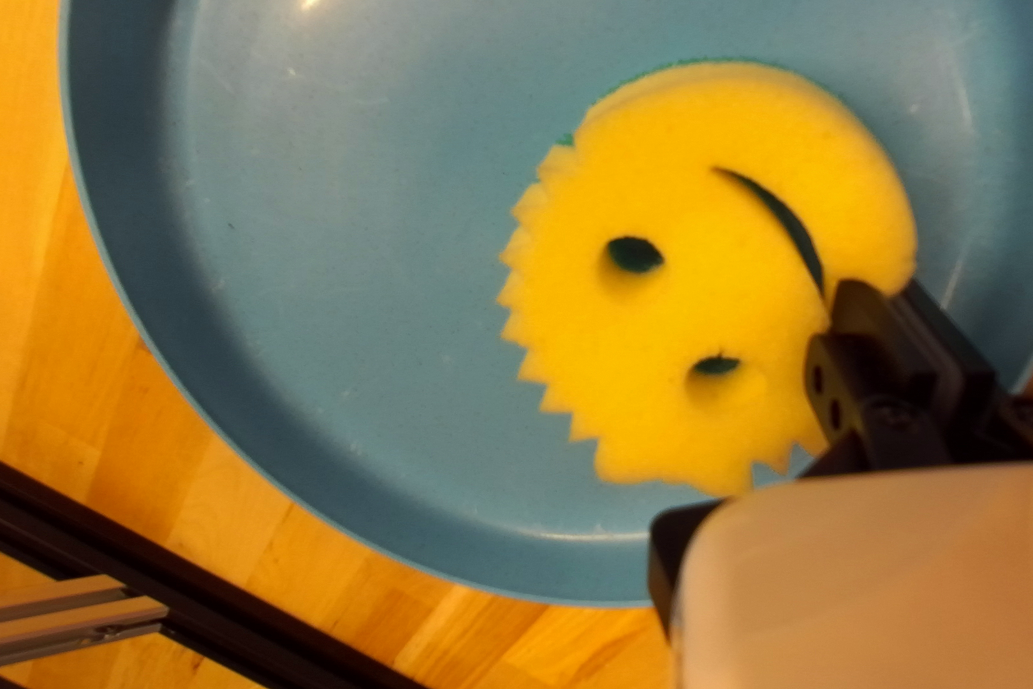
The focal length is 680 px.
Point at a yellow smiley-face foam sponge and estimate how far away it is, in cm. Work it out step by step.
Pixel: (661, 297)
Opposite edges: (596, 469), (797, 75)
Size in pixels = √((797 − 596)² + (469 − 75)²) = 442 px
Actual size ≈ 10.4 cm
Depth = focal length × actual size ÷ size in pixels = 680 × 10.4 ÷ 442 = 16.0 cm
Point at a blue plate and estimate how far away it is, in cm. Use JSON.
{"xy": [312, 137], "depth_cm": 18.7}
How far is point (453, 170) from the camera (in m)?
0.187
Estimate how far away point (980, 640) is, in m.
0.061
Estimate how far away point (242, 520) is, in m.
0.268
